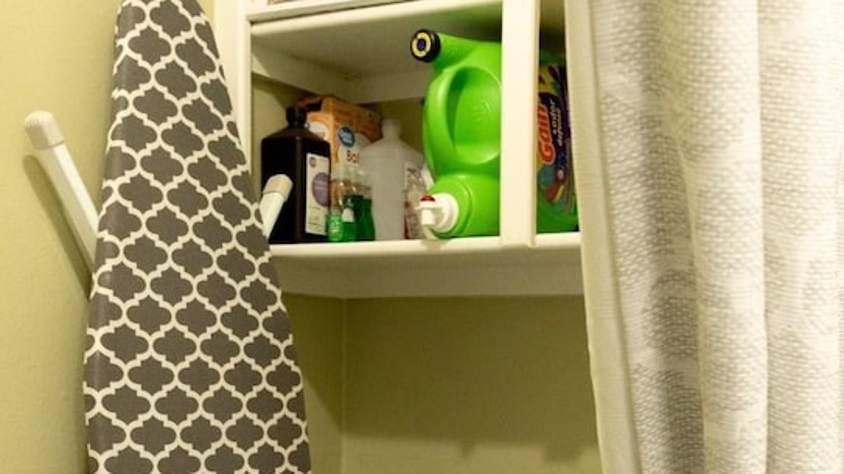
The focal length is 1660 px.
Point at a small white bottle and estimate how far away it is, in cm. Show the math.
Position in the image: (390, 181)
Endpoints: (389, 118), (390, 238)
Size in pixels = sqrt((390 - 389)^2 + (238 - 118)^2) = 120 px
Actual size ≈ 17.3 cm
Depth = focal length * actual size / size in pixels = 1660 * 17.3 / 120 = 239.3 cm
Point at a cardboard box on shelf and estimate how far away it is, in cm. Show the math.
Position in the image: (344, 131)
Endpoints: (328, 95), (358, 173)
Size in pixels = sqrt((358 - 328)^2 + (173 - 95)^2) = 84 px
Actual size ≈ 11.9 cm
Depth = focal length * actual size / size in pixels = 1660 * 11.9 / 84 = 235.2 cm
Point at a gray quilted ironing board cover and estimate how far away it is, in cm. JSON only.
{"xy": [196, 414], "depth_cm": 213.8}
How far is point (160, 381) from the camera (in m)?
2.10
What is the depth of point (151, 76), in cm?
212.0
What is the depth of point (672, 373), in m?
1.50
